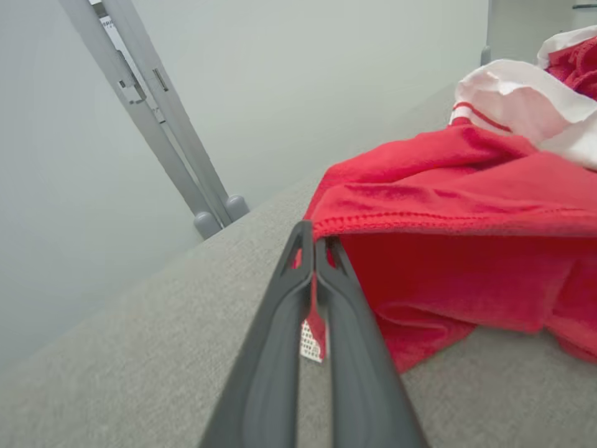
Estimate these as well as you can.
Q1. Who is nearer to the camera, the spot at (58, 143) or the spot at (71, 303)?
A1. The spot at (58, 143)

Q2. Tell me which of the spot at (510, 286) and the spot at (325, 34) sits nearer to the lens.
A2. The spot at (510, 286)

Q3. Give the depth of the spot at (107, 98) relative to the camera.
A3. 45.3 centimetres

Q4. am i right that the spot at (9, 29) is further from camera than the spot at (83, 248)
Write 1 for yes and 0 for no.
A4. 0

